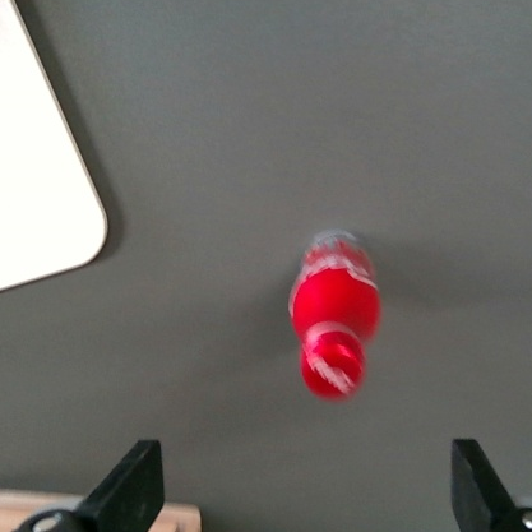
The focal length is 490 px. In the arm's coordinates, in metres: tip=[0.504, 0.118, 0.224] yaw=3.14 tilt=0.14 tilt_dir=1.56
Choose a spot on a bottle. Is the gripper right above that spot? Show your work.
Bottle: at (333, 297)
Spot straight below the gripper: (310, 367)
Error right in the image ≈ 0.010 m
Error up in the image ≈ 0.017 m
Image right, in the arm's axes = (cos(yaw), sin(yaw)) = (cos(3.14), sin(3.14)) = (-1.000, 0.002)
Image up, in the arm's axes = (-sin(yaw), cos(yaw)) = (-0.002, -1.000)
Move = error right × image right + error up × image up = 0.010 × (-1.000, 0.002) + 0.017 × (-0.002, -1.000) = (-0.010, -0.017) m
Target = tip + move = (0.504, 0.118) + (-0.010, -0.017) = (0.494, 0.101) m
Length of the move = √((-0.010)² + (-0.017)²) = 0.01972 m
Lined up (within 0.02 m)? 0.01972 < 0.02, so yes
